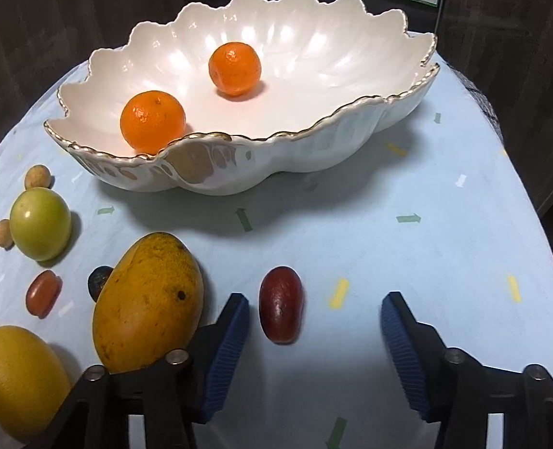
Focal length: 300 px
<question>Can you tell me whether the spot at (246, 204) or the white scalloped bowl @ (234, 178) is closer to the camera?</question>
<answer>the white scalloped bowl @ (234, 178)</answer>
<question>Estimate how far the dark red oblong fruit @ (280, 310) lies from the white scalloped bowl @ (234, 178) in the physical scene. A rough figure will do.</question>
<answer>2 inches</answer>
<question>Estimate how far from the lens the spot at (505, 22) is. A rough figure will do.</question>
<answer>10 inches</answer>
